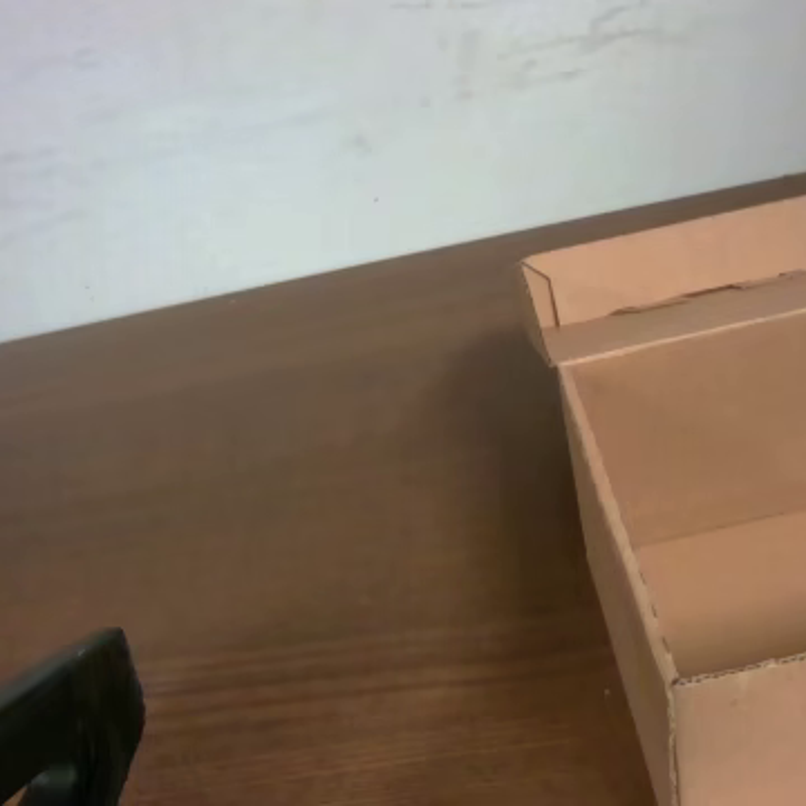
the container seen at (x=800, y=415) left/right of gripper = Right.
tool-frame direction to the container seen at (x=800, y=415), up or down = Down.
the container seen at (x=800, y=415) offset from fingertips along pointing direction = 18 cm.
